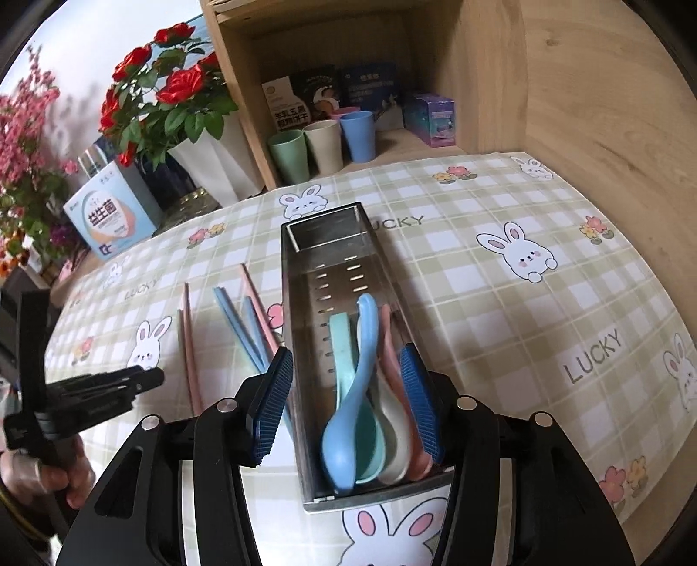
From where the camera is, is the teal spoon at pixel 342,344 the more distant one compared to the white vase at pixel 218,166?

nope

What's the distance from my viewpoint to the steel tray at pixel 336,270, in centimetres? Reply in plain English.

From the viewpoint of this photo, the steel tray at pixel 336,270 is 29.3 cm away.

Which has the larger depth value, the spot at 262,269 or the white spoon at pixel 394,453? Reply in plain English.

Of the pair the spot at 262,269 and the white spoon at pixel 394,453, the one farther out is the spot at 262,269.

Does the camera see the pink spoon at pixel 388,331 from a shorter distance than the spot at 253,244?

yep

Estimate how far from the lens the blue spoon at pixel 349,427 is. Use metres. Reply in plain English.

The camera sees the blue spoon at pixel 349,427 at a depth of 0.152 m.

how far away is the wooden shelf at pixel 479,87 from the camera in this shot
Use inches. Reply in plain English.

The wooden shelf at pixel 479,87 appears at a camera distance of 13.5 in.

